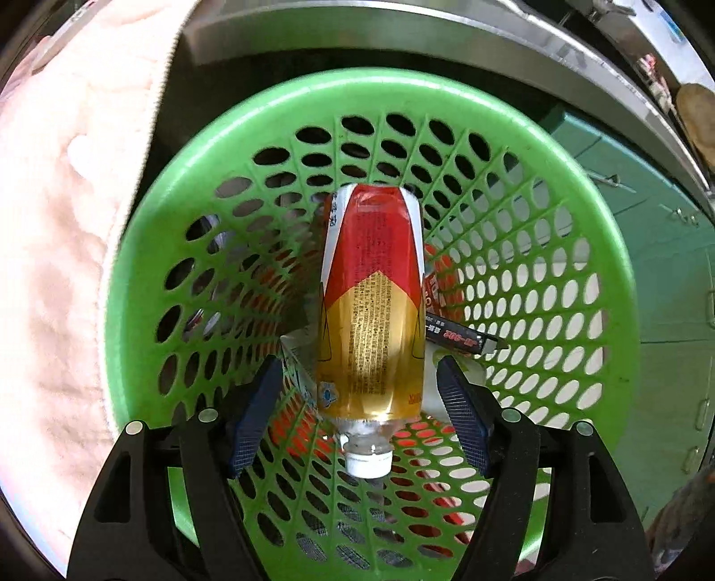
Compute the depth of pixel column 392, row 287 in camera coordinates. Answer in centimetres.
~14.3 centimetres
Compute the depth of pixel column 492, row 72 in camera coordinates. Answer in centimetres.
~11.4 centimetres
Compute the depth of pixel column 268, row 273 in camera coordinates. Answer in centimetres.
~19.2 centimetres
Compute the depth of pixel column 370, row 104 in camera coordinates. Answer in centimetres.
~10.9 centimetres
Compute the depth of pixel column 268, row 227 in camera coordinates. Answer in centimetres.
~15.6 centimetres
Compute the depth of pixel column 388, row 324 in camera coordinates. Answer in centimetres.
~14.0 centimetres
